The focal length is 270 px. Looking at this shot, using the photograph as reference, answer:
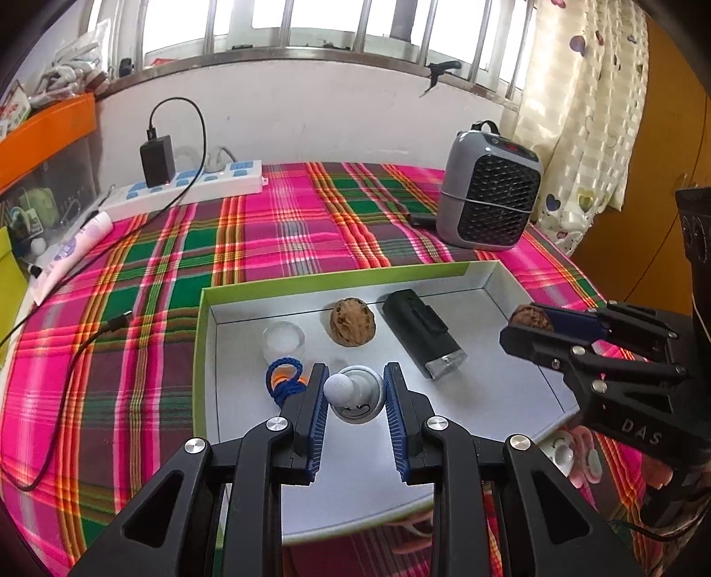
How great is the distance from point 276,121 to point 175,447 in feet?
1.670

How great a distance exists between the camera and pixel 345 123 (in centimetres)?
44.9

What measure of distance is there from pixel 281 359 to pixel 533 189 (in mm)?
292

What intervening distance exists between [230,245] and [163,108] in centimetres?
36.9

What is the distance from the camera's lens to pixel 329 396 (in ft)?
0.321

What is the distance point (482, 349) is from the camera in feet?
0.634

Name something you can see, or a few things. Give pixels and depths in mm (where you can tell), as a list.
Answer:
- black flashlight (422,333): 172 mm
- white power strip (222,186): 300 mm
- grey fan heater (489,195): 235 mm
- small clear round dish (283,339)

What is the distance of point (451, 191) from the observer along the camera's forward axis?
0.805ft

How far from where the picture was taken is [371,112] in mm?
446

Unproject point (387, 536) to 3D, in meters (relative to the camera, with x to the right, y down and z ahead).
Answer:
(0.016, 0.120, 0.101)

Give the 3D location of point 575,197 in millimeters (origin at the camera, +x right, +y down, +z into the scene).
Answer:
(629, -299, 553)

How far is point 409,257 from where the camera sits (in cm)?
26.5

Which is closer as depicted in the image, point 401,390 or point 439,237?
point 401,390

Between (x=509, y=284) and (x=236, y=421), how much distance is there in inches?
9.10

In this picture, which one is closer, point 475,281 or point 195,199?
point 475,281

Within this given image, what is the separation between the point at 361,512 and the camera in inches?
4.32

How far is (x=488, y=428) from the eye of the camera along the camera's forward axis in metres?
0.149

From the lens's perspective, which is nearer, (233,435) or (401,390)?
(401,390)
